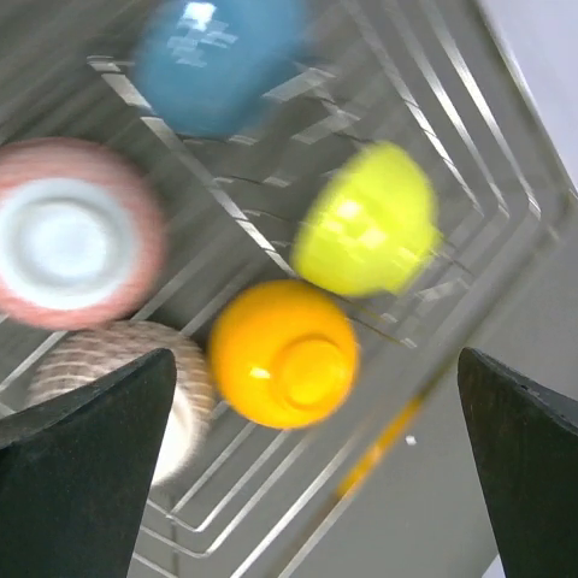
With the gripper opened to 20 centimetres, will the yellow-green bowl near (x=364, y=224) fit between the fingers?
yes

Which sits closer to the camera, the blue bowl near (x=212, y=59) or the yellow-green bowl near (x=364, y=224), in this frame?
the blue bowl

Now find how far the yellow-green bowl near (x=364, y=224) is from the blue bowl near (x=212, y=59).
12.2 centimetres

